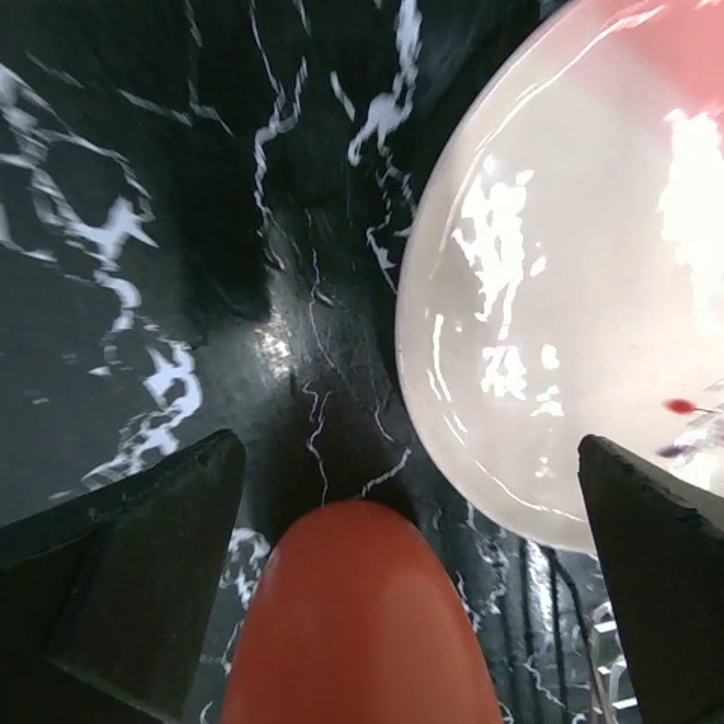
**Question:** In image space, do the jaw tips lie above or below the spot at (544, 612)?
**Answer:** The jaw tips appear above the spot at (544, 612) in the image.

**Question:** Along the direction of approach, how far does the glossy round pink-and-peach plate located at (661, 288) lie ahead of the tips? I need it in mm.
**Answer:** Looks like 66 millimeters.

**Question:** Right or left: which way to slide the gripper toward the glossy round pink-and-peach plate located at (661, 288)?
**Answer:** For the glossy round pink-and-peach plate located at (661, 288), it's right.

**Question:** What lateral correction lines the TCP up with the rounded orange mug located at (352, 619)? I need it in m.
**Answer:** That's 0.017 meters to the left.

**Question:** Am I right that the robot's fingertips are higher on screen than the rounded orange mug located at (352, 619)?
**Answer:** Yes.

